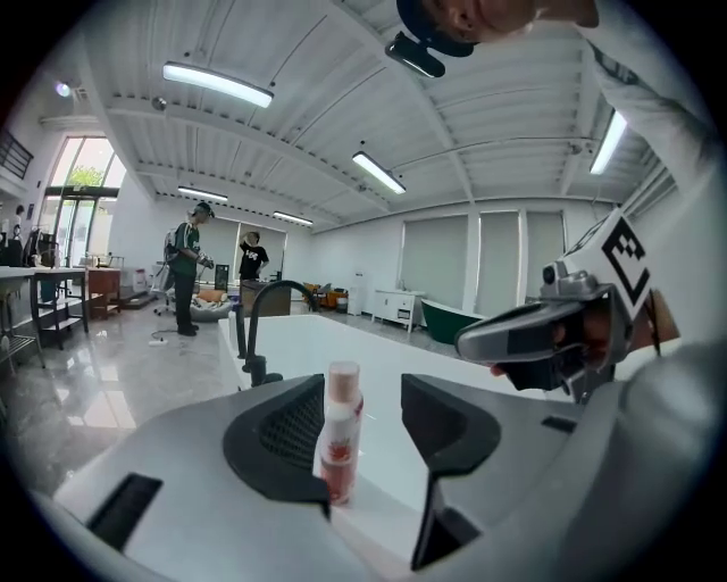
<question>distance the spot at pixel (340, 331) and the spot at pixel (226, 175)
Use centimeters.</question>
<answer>Roughly 433.0 cm in a straight line.</answer>
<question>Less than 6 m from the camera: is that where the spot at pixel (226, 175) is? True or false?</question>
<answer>True</answer>
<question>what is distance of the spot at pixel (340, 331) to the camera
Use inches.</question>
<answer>That's 47.1 in.</answer>
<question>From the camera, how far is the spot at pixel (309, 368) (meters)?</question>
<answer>About 1.314 m.</answer>
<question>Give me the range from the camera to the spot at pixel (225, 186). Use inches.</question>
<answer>Estimated at 118.1 in.</answer>
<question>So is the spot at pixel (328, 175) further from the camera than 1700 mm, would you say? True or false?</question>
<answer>True</answer>
